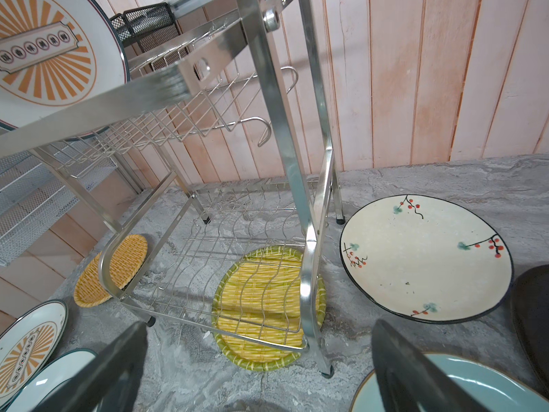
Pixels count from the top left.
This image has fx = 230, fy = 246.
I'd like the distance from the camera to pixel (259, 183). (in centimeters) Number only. 59.9
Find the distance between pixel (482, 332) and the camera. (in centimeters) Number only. 28.1
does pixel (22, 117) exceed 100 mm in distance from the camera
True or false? true
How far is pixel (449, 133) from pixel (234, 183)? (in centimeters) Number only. 48.3
